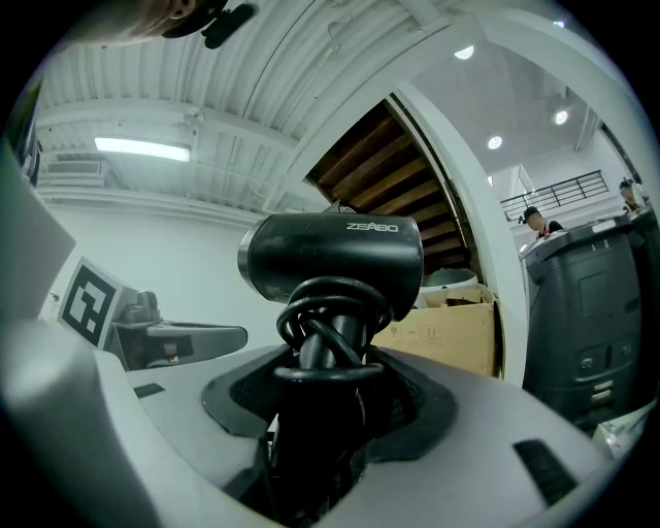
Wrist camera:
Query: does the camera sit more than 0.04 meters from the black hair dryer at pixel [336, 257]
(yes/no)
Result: Yes
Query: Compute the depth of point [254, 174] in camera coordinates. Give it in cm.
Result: About 178.3 centimeters
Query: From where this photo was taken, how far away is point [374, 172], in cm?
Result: About 153.6 centimeters
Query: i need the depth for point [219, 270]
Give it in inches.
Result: About 79.2 inches
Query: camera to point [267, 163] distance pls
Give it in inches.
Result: About 65.1 inches
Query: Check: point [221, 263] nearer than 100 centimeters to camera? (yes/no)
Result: No
